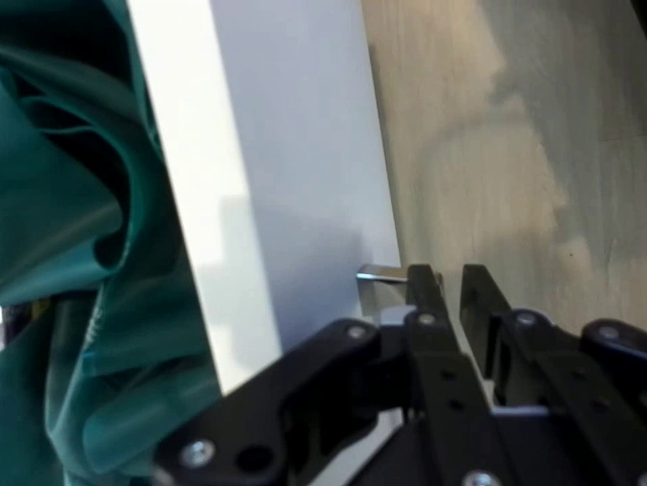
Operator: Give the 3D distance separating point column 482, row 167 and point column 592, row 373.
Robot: 84.7 cm
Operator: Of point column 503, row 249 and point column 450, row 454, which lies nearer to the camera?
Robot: point column 450, row 454
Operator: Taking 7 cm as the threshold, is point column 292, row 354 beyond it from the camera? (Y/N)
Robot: Y
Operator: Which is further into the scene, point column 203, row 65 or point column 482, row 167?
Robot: point column 482, row 167
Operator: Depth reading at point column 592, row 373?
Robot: 9.4 cm
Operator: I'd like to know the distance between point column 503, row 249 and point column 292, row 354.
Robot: 87.4 cm
